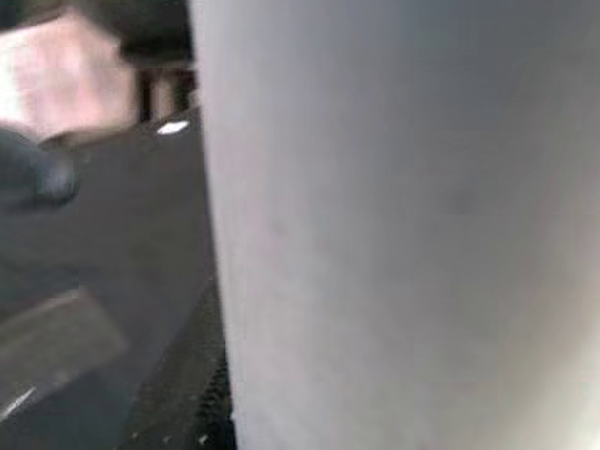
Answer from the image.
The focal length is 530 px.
Question: Say the depth of the point at (464, 304). [metres]
Answer: about 0.050 meters

Question: Please estimate how far the point at (84, 288) lies from the point at (425, 349). [metres]
Answer: about 0.289 meters

Question: Is the point at (425, 349) less than 0.02 meters from the camera? Reply YES or NO.
Answer: NO

Question: In the actual world, the point at (108, 98) is how far from the point at (295, 355) (metres)?
Answer: about 0.851 meters

